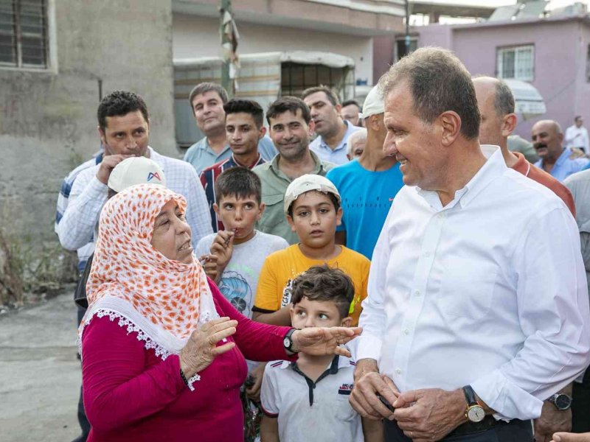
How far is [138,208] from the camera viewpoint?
2466mm

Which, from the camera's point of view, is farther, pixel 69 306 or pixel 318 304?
pixel 69 306

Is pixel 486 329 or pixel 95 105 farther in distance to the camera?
pixel 95 105

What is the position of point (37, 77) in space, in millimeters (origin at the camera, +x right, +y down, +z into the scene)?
(-3888, -2170, 9879)

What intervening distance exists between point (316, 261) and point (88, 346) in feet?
4.71

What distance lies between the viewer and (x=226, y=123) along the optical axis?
15.9 feet

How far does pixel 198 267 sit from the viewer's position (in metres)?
2.67

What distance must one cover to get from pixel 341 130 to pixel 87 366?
4903mm

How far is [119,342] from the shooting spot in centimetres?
230

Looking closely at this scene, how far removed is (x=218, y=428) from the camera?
251cm

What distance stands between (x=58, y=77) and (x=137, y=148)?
6.82m

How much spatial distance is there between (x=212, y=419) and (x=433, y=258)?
105 cm

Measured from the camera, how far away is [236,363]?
2.58m

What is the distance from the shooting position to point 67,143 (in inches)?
403

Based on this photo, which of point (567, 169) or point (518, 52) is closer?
point (567, 169)

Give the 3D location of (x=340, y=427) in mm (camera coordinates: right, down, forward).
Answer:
(202, 922, 2910)

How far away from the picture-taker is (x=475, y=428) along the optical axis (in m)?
2.14

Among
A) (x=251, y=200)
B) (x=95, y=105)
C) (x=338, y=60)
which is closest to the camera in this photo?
(x=251, y=200)

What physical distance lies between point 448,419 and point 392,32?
19.6 m

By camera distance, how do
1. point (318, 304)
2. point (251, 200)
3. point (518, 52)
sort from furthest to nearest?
point (518, 52), point (251, 200), point (318, 304)

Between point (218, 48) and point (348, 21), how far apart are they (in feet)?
15.2

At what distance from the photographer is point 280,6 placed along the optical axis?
17.1 m

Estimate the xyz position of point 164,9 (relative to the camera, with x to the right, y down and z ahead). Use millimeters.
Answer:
(-2256, -3662, 11315)
